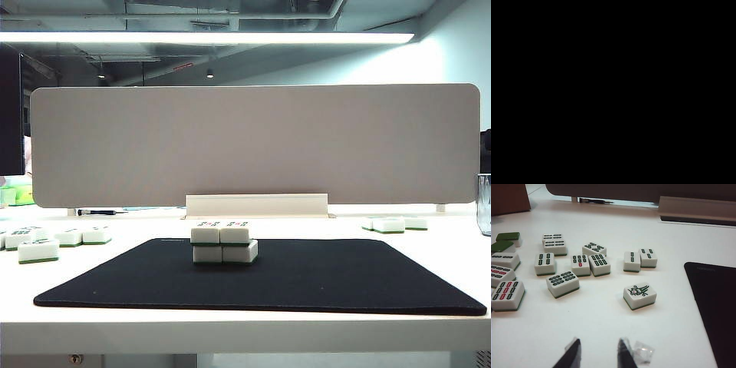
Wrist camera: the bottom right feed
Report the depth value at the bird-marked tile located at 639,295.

~26.4 cm

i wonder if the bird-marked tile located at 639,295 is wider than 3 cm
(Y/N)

Y

